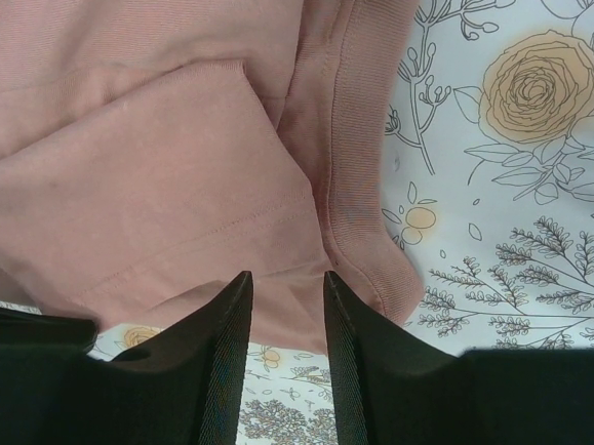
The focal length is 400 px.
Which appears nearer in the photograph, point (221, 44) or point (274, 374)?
point (221, 44)

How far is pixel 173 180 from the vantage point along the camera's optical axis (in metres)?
0.178

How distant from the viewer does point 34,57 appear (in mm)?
161

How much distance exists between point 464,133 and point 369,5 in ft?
0.197

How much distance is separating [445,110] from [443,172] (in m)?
0.026

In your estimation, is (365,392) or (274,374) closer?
(365,392)

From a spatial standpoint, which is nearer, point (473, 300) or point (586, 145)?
point (586, 145)

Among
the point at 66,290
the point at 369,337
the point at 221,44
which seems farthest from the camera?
the point at 66,290

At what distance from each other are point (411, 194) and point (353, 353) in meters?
0.113

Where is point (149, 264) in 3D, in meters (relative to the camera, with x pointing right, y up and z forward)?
(-0.076, -0.021, 0.206)

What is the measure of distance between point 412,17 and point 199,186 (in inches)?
4.12

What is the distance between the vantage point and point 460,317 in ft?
0.667

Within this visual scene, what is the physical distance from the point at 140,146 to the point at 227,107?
4.8 cm

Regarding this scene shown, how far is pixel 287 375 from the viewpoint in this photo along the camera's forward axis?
25.6 cm

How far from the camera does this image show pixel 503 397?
0.102 feet

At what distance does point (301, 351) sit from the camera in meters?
0.241

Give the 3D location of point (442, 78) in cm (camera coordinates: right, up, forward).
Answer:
(5.4, 5.4, 15.1)

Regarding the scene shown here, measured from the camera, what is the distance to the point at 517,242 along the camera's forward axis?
0.176 meters

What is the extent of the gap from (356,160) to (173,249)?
0.098 metres

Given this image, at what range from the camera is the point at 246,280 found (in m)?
0.133

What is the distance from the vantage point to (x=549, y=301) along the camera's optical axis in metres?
0.188

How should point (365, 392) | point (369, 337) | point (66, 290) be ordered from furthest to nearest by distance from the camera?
point (66, 290) → point (369, 337) → point (365, 392)

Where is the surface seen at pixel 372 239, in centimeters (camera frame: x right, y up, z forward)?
(3.3, -0.7, 17.5)
